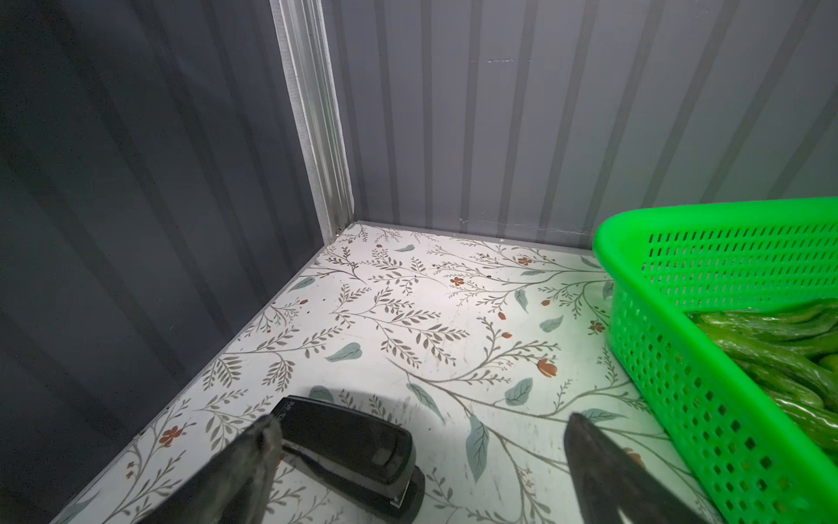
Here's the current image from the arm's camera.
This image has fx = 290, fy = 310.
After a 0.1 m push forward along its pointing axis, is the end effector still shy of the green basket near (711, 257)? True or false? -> true
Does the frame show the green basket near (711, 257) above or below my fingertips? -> above
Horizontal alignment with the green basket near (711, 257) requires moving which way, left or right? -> right
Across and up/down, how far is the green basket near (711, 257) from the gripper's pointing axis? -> 0.252 m right, 0.022 m down
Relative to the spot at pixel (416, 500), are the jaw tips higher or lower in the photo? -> higher
